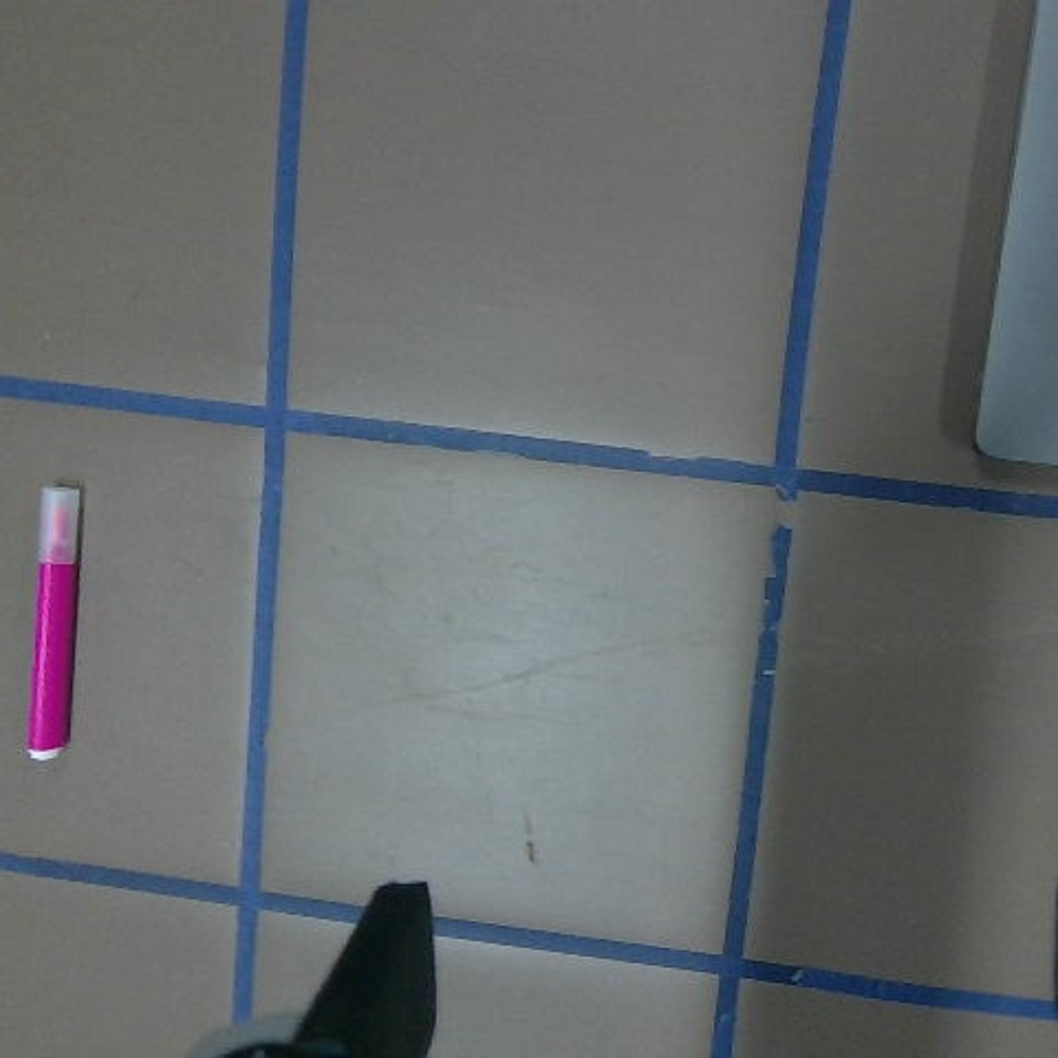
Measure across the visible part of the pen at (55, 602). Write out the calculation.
Actual size ≈ 13.3 cm
Endpoints: (46, 759), (62, 489)
Apparent size = √((62 - 46)² + (759 - 489)²) = 270 px
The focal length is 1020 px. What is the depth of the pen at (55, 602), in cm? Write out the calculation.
Distance = focal length · actual size / apparent size = 1020 · 13.3 / 270 = 50.2 cm
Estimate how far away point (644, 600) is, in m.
0.477
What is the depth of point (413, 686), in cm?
49.0
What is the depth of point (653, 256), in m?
0.458
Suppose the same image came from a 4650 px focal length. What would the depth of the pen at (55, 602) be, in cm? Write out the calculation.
Distance = focal length · actual size / apparent size = 4650 · 13.3 / 270 = 229.1 cm
